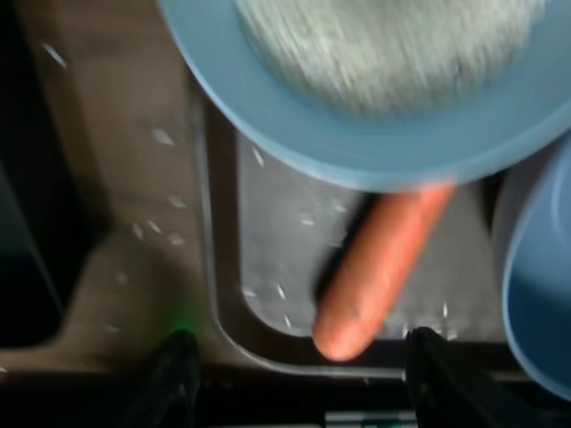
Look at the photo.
Should the end effector go left or right so it's aligned with the carrot?
A) right B) left
A
Compute the distance along the gripper's forward axis from the finger tips to the carrot.
A) 116mm B) 70mm C) 42mm
B
